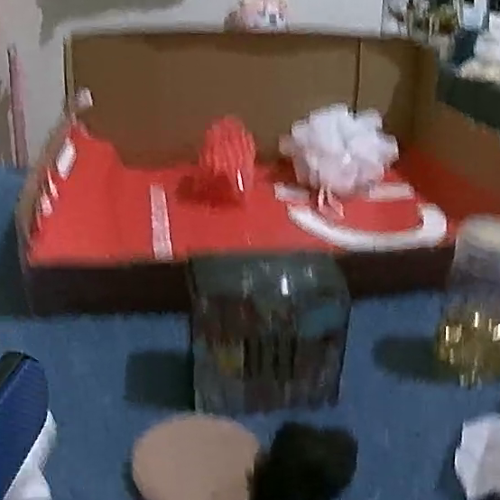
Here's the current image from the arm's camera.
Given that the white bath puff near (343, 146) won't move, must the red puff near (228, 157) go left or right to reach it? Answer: right
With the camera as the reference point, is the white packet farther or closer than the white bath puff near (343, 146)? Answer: closer
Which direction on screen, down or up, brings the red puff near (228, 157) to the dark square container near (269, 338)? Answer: down
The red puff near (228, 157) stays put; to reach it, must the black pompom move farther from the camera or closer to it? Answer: farther
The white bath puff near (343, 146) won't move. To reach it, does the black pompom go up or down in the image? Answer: up
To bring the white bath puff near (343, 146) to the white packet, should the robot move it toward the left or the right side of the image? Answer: right
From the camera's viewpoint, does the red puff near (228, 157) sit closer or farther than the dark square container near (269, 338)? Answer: farther
